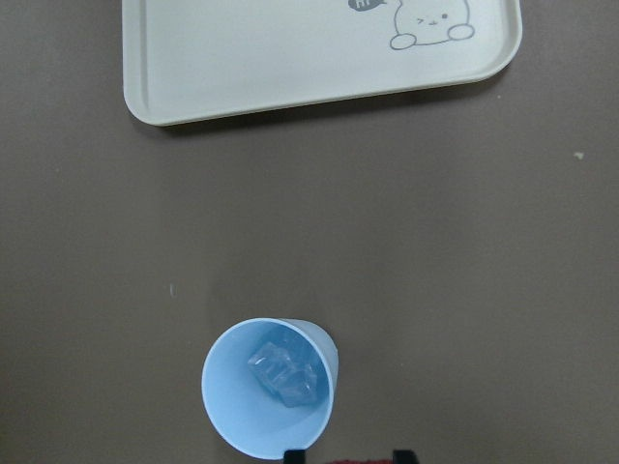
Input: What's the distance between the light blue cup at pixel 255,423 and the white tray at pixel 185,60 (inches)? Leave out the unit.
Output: 11.3
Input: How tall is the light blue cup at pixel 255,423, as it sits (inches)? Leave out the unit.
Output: 3.2
